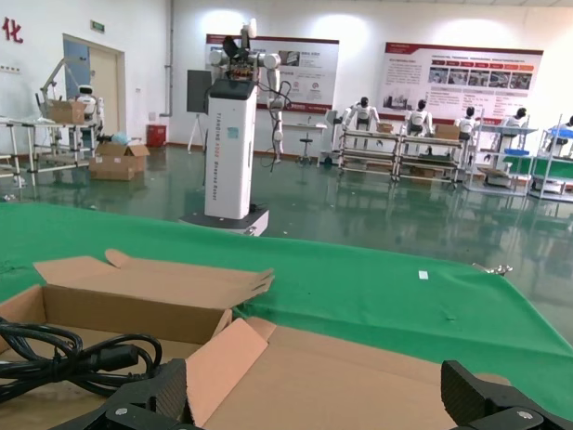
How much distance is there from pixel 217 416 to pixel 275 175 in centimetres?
531.6

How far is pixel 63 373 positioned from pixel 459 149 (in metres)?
6.248

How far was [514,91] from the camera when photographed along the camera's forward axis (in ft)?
19.459

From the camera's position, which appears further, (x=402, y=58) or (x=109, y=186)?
(x=402, y=58)

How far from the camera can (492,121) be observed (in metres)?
6.069

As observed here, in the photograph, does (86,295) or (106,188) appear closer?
(86,295)

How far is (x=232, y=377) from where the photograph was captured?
362mm

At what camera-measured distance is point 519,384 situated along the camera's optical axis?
0.421m

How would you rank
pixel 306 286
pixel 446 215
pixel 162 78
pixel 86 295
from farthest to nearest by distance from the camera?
pixel 162 78 > pixel 446 215 > pixel 306 286 > pixel 86 295

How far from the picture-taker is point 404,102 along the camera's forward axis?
6.306 meters

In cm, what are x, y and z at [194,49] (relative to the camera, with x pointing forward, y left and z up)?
(670.1, 169.7, 305.3)

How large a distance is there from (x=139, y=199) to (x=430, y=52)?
5.181m

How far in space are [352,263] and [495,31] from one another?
677.7 centimetres

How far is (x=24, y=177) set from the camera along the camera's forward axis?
14.302ft

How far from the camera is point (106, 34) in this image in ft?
18.591

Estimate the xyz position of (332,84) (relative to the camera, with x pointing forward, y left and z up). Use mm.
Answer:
(6410, -818, 2305)

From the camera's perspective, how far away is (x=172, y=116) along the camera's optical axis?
23.276 ft

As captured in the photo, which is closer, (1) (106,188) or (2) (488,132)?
(1) (106,188)

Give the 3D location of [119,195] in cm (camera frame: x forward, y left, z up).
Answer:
(402.7, 185.6, 21.7)

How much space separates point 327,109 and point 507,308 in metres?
6.295

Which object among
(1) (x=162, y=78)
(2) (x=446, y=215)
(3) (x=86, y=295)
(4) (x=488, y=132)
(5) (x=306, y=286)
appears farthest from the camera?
(1) (x=162, y=78)

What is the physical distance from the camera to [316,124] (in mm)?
6528

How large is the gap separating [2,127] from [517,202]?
676.2 centimetres
